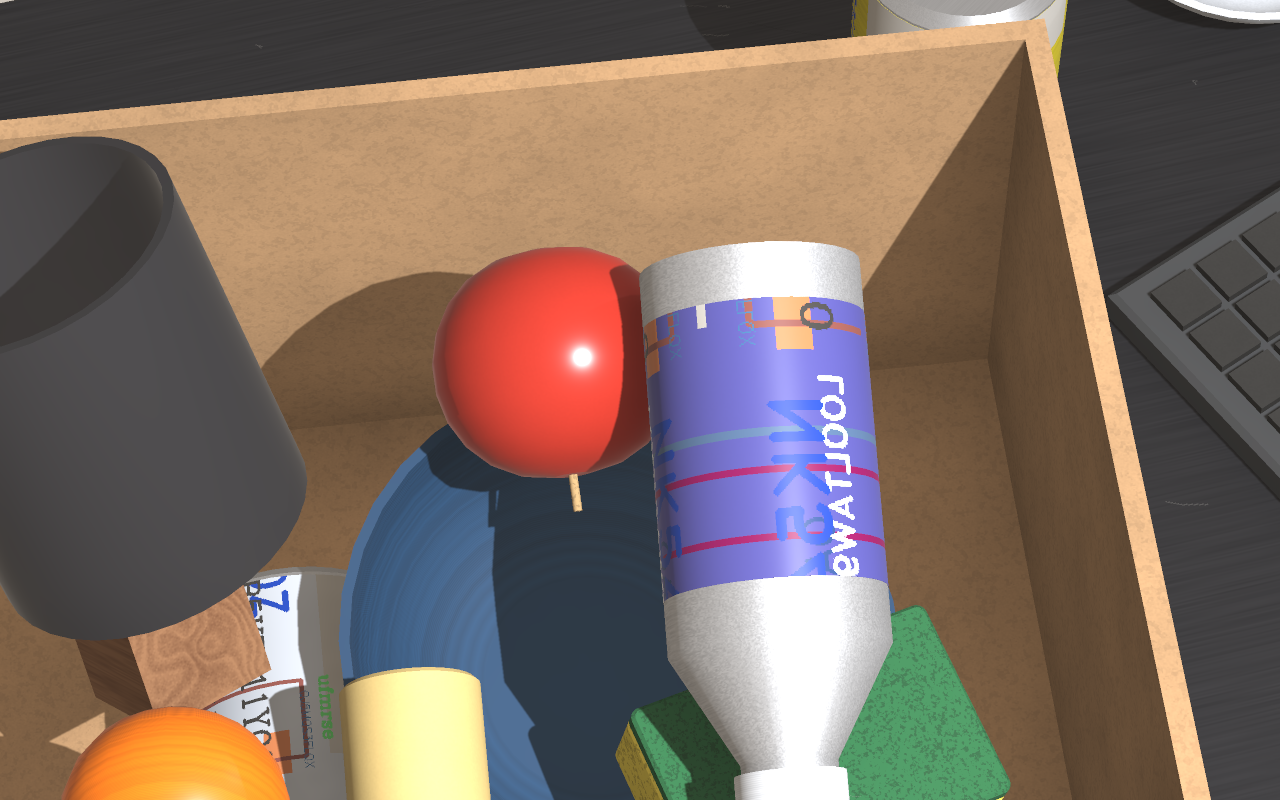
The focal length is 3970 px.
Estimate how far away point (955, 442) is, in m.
1.25
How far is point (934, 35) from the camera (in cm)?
112.8
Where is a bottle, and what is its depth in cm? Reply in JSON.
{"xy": [768, 502], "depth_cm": 103.5}
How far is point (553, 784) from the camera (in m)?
1.15
